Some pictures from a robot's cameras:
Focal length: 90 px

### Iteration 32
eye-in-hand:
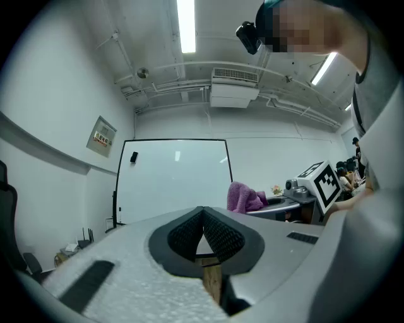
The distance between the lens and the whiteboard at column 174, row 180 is 0.88 m.
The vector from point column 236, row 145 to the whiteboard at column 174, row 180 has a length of 1.48 m.

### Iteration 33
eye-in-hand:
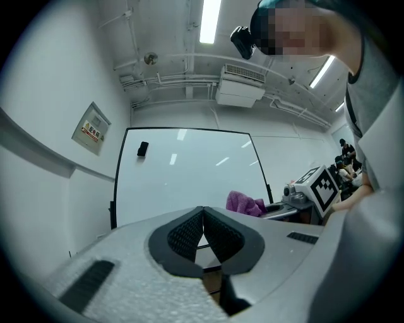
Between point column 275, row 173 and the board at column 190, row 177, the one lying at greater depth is point column 275, row 173.
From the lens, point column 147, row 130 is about 0.70 m away.
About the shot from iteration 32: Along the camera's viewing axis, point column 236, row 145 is 1.86 m out.
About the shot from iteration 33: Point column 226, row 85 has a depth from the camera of 1.47 m.
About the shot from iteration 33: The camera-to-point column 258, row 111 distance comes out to 2.16 m.
